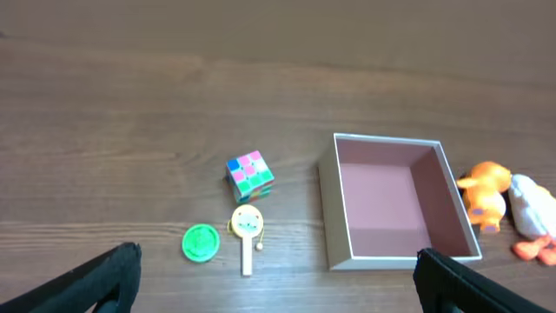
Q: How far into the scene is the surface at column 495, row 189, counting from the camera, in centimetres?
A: 49.0
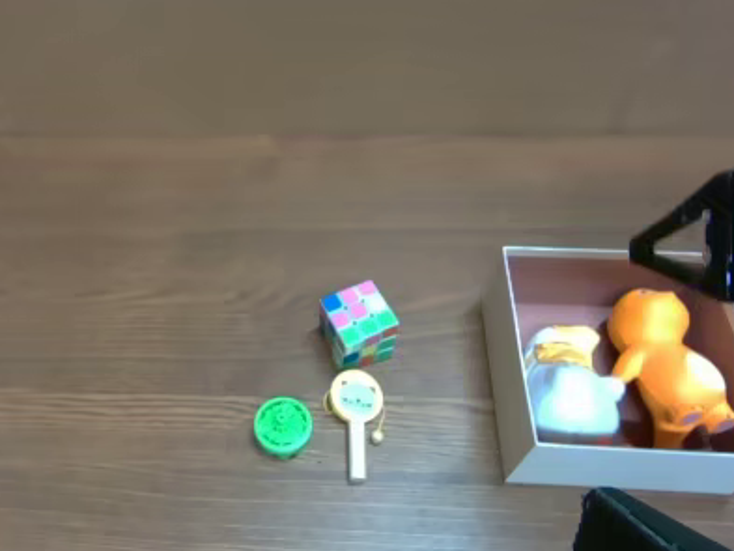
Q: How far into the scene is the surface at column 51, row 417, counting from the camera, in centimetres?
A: 53.5
